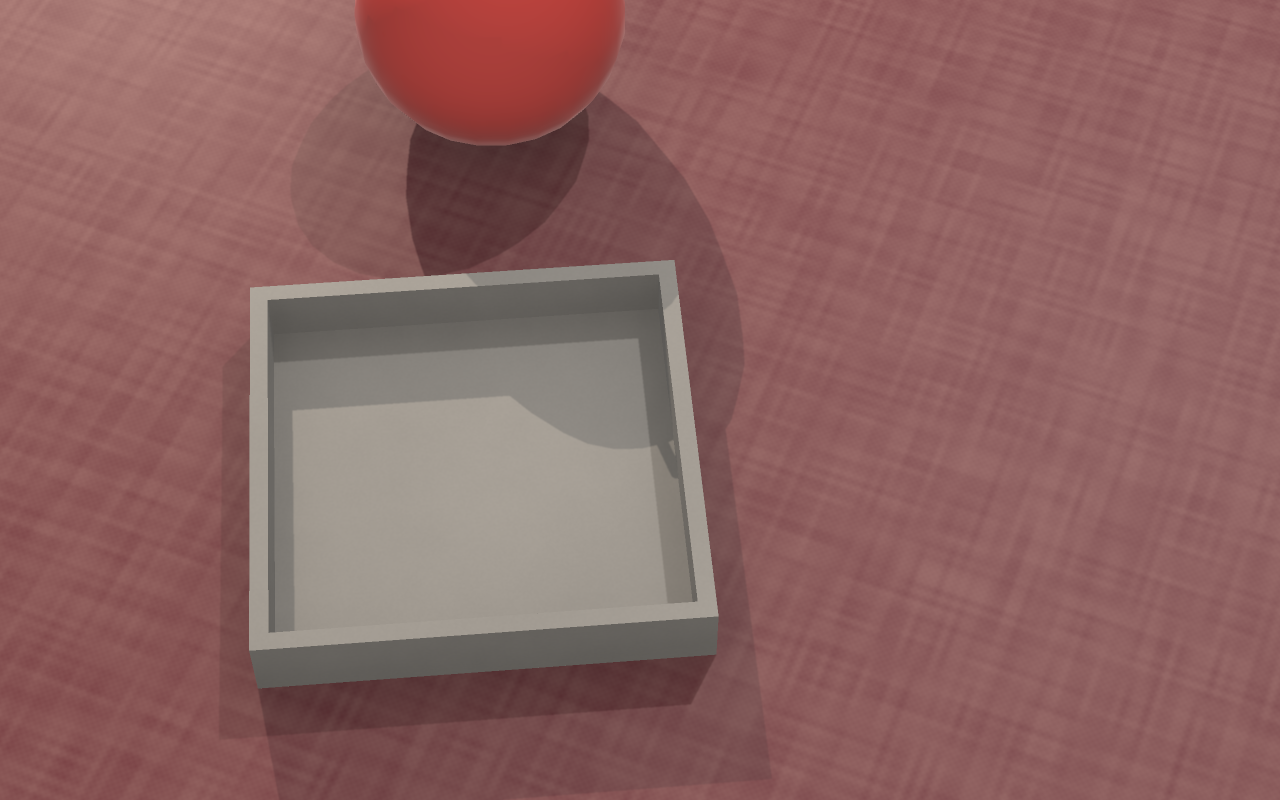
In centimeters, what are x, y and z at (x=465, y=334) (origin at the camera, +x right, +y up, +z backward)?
(-4.2, 1.6, -61.9)

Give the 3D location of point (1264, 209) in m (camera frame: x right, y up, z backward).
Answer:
(0.159, 0.048, -0.647)

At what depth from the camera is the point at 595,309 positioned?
2.040 feet

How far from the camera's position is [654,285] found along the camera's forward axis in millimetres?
616

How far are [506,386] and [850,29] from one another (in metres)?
0.151

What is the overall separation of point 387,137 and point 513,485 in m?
0.117

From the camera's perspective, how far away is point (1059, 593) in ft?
1.901

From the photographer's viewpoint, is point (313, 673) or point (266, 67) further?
point (266, 67)

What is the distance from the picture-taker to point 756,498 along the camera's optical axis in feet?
1.950

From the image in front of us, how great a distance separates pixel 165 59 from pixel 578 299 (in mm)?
142

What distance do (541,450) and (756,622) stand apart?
0.220 ft

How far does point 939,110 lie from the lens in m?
0.667

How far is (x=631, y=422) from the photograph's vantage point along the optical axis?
23.76 inches

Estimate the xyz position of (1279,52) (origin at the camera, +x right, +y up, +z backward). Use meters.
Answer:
(0.171, 0.093, -0.680)

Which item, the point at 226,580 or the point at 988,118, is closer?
the point at 226,580

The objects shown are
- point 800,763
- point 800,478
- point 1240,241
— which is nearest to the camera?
point 800,763

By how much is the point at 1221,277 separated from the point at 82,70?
0.986 feet

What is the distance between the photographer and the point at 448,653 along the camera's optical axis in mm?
559

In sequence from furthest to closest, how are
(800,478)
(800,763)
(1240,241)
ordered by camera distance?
1. (1240,241)
2. (800,478)
3. (800,763)

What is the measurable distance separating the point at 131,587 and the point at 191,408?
5.1 centimetres

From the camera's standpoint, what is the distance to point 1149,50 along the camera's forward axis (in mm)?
680

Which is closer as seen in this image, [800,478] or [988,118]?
[800,478]

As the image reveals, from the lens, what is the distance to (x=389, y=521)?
587 millimetres
